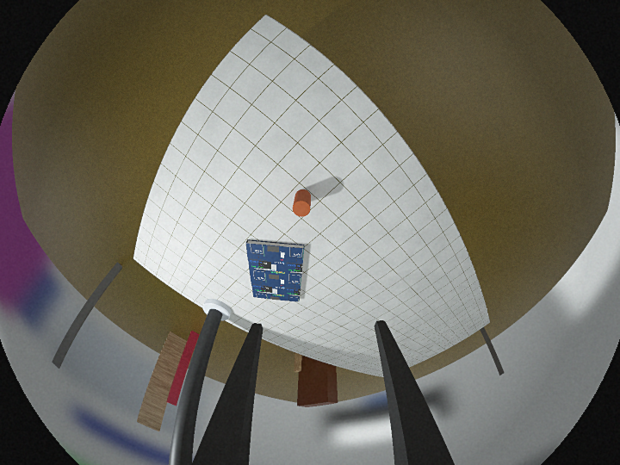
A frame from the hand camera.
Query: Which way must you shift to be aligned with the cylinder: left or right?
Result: left
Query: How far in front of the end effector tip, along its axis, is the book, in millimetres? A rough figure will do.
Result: ~260 millimetres
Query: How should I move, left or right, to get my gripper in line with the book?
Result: left
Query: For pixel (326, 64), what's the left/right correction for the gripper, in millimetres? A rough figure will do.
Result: 20 millimetres right
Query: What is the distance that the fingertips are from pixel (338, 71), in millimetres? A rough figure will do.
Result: ~326 millimetres
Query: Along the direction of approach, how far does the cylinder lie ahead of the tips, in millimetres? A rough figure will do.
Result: ~222 millimetres
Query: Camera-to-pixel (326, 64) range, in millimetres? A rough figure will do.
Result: ~232 millimetres
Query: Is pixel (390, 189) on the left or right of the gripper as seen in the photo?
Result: right
